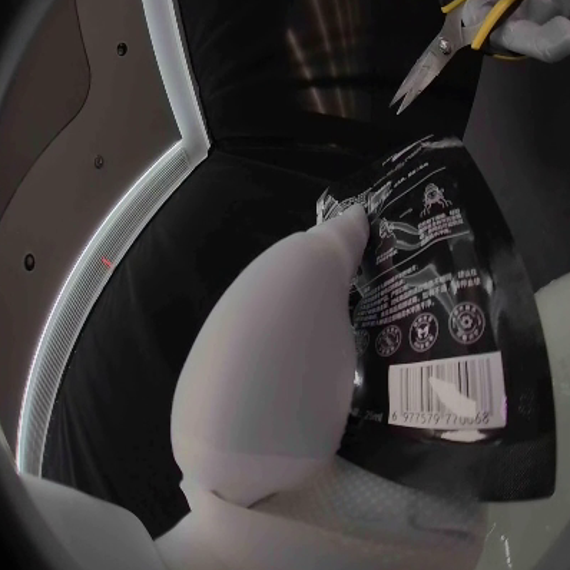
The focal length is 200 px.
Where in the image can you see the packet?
[430, 327]

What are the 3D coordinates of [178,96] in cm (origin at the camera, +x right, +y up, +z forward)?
(-76.2, 98.9, 98.9)

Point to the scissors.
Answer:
[467, 25]

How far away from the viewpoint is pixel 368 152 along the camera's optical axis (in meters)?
0.893

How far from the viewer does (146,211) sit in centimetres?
114.1

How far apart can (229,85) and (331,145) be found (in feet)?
2.365

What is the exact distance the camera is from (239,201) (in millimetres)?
1018

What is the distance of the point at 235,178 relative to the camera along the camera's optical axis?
113.2cm

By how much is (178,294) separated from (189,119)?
1.040m

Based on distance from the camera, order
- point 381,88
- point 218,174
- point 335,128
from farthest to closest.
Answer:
point 218,174, point 335,128, point 381,88

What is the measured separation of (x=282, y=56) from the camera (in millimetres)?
727

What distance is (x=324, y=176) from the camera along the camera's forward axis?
3.087 ft

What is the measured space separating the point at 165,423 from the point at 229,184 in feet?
3.422

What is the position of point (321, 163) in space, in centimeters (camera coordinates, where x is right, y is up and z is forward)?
(19.1, 53.1, 97.5)

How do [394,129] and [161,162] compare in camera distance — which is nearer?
[394,129]

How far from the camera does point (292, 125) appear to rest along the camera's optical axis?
999 millimetres

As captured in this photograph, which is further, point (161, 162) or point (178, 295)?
point (161, 162)

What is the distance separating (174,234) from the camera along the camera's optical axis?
1.033m

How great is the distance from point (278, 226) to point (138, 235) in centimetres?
101.1
